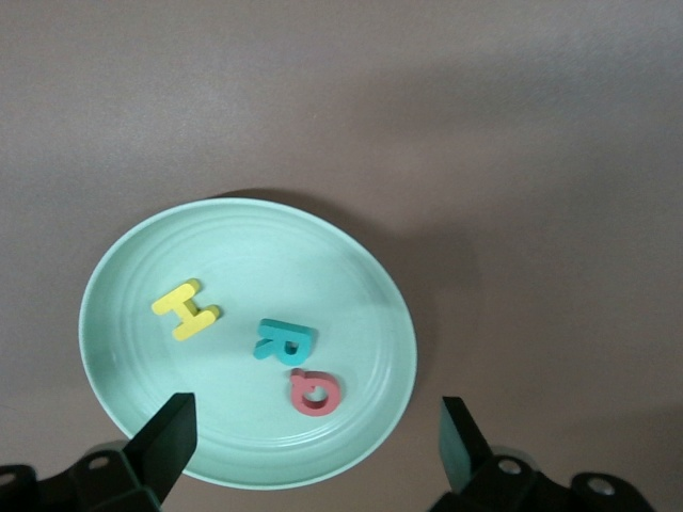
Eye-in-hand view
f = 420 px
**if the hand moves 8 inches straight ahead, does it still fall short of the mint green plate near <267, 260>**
no

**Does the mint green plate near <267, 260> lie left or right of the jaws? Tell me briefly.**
Left.

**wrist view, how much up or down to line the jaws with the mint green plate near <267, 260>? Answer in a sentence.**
Move 2.1 inches up.

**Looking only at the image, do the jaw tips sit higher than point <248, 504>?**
Yes.

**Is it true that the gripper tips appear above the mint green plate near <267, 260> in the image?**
No.

